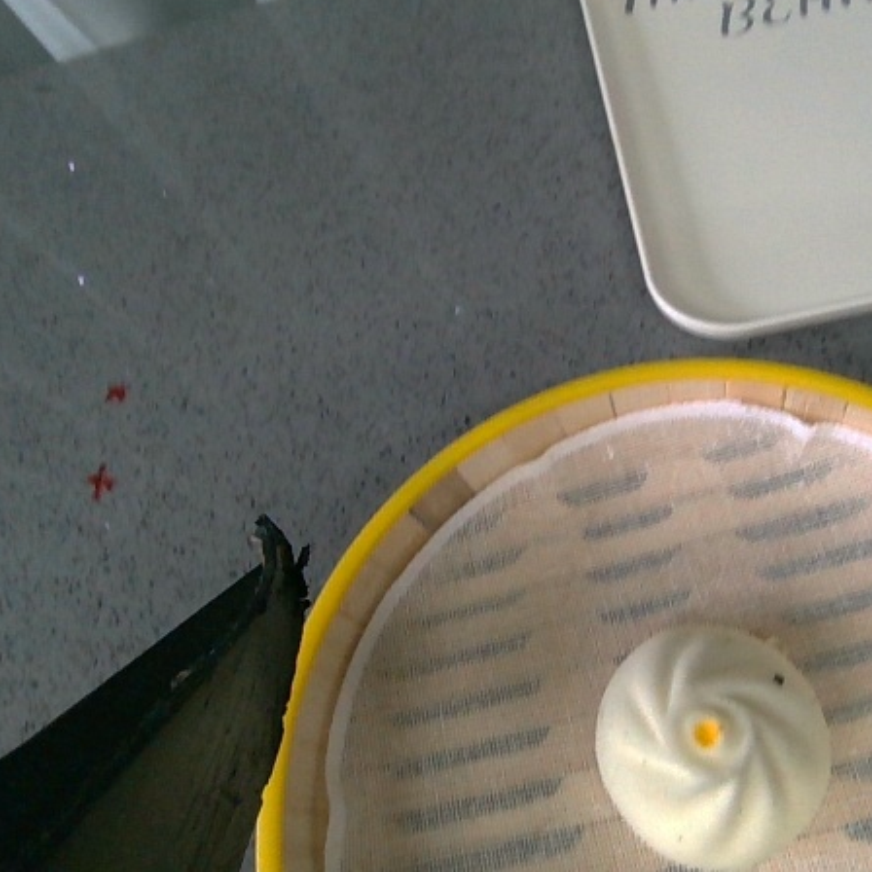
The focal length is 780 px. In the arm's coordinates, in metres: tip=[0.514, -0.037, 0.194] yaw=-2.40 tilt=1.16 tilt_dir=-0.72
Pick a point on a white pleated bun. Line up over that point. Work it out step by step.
White pleated bun: pixel (715, 744)
Going straight down, the gripper lands at: (675, 753)
Error right in the picture ≈ 0.010 m
Error up in the picture ≈ 0.002 m
Picture right, in the arm's axes = (cos(yaw), sin(yaw)) = (cos(-2.40), sin(-2.40)) = (-0.737, -0.675)
Picture up, in the arm's axes = (-sin(yaw), cos(yaw)) = (0.675, -0.737)
Move = error right × picture right + error up × picture up = 0.010 × (-0.737, -0.675) + 0.002 × (0.675, -0.737) = (-0.006, -0.008) m
Goal = tip + move = (0.514, -0.037) + (-0.006, -0.008) = (0.508, -0.045) m
Length of the move = √((-0.006)² + (-0.008)²) = 0.010 m
Lined up before moving (within 0.02 m)? 0.010 < 0.02, so yes
